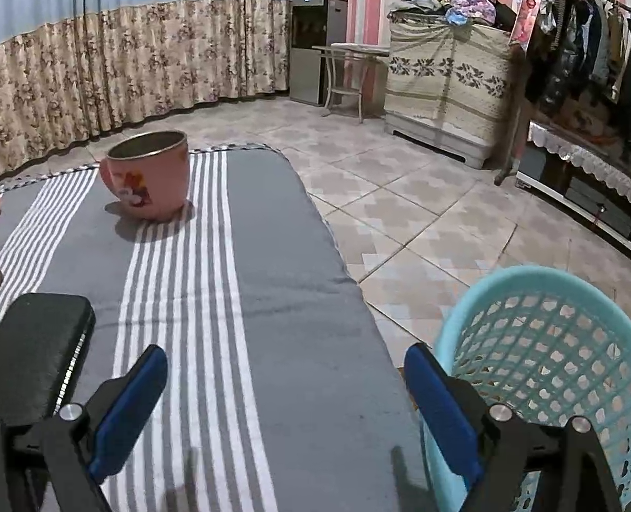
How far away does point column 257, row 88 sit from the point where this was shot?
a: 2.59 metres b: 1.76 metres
a: 2.59 metres
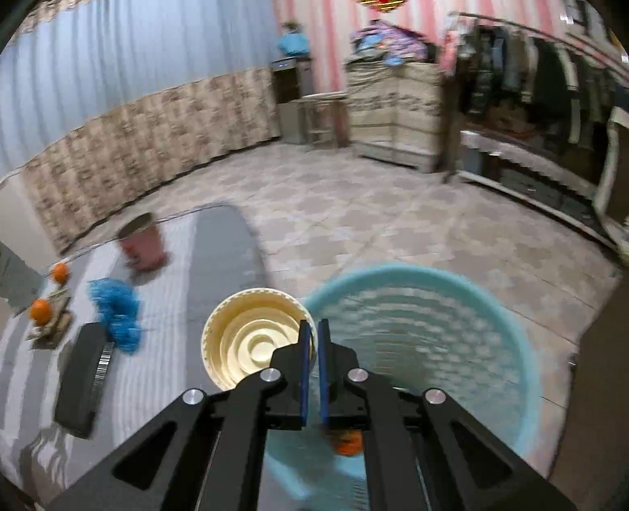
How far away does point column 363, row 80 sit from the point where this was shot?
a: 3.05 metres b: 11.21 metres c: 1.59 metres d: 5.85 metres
c: 1.59 metres
